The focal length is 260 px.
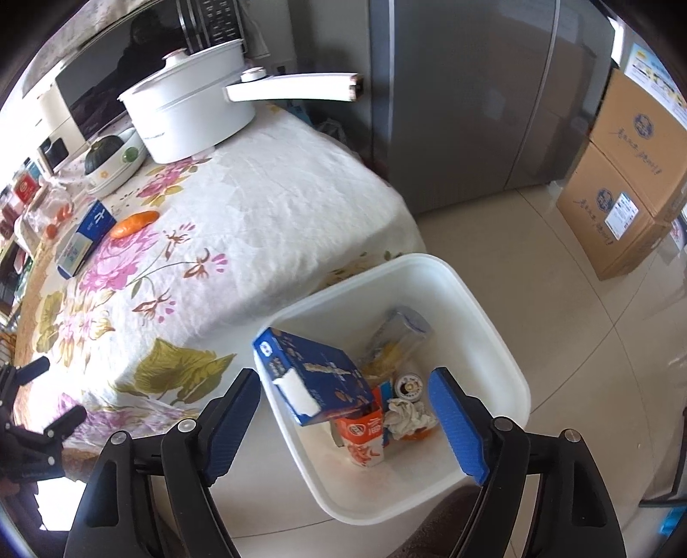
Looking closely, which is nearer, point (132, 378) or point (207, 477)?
point (207, 477)

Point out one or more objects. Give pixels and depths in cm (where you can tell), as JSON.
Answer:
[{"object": "blue carton", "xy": [318, 378], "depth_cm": 23.1}, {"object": "crumpled paper", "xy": [406, 419], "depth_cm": 36.7}, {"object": "flowered cloth", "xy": [266, 215], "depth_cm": 25.5}, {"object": "orange carton", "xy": [363, 434], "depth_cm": 32.2}, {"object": "small round can", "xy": [410, 386], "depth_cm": 38.7}, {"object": "clear plastic bottle", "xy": [399, 335]}]

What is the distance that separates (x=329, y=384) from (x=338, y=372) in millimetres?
40

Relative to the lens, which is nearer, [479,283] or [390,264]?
[390,264]

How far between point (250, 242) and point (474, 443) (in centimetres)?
24.0

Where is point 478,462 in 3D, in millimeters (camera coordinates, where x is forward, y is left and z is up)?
(62, -41, -49)

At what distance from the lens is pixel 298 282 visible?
0.756 ft

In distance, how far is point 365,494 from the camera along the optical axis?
21.3 centimetres

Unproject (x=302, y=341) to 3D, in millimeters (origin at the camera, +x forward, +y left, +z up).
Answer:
(262, 43, -40)

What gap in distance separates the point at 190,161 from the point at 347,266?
0.342m

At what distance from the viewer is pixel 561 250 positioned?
1.913ft

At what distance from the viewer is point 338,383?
0.852ft

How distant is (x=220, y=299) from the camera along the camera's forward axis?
212mm

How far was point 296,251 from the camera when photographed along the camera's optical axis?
22.8 centimetres

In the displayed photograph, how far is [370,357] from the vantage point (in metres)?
0.383

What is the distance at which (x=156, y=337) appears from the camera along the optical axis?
0.197 m

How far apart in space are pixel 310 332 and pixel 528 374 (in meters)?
0.472

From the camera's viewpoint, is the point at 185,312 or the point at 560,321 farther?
the point at 560,321
